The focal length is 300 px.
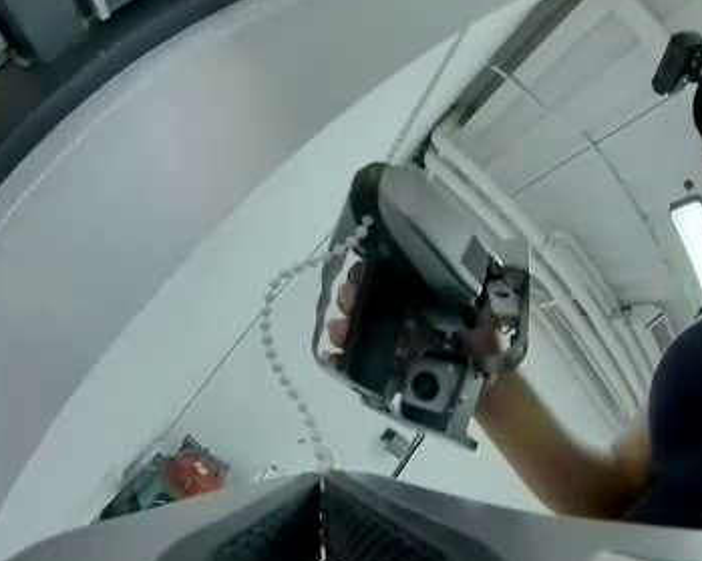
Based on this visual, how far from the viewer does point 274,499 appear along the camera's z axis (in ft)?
0.24

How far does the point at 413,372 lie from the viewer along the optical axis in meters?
0.17

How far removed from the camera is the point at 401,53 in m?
0.35

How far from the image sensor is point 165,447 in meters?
1.27

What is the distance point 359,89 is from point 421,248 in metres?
0.27

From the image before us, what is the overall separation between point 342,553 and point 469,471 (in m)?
2.34

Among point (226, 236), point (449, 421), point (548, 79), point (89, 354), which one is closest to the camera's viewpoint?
point (449, 421)

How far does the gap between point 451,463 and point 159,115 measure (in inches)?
90.74

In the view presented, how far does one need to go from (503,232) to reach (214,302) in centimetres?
194.5

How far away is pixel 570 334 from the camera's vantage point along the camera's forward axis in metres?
2.20

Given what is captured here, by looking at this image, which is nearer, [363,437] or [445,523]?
[445,523]

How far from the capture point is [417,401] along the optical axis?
0.17 meters

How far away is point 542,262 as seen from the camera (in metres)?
1.90

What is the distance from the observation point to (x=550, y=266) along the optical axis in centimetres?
186.8

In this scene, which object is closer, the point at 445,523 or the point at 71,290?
the point at 445,523

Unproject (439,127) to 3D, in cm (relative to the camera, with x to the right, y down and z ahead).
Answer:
(52.0, -89.7, 170.7)

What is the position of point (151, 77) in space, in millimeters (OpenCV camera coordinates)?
(-201, -224, 258)

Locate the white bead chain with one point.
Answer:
[270, 354]
